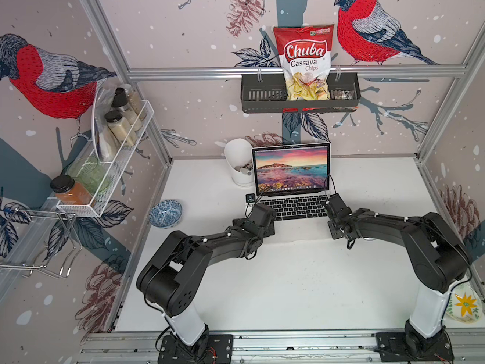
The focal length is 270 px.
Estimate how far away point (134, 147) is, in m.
0.827
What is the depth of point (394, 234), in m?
0.583
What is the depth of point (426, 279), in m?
0.523
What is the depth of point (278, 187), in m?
1.082
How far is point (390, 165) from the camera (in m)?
1.211
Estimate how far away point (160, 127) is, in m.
1.150
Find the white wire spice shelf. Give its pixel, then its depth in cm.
(119, 117), 76.1 cm
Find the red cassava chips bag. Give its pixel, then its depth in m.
(306, 62), 0.840 m
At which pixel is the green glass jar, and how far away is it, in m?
(96, 178), 0.678 m
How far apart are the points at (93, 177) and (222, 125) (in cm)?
56.9
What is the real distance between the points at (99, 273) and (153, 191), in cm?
42.3
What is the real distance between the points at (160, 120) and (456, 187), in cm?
122.7
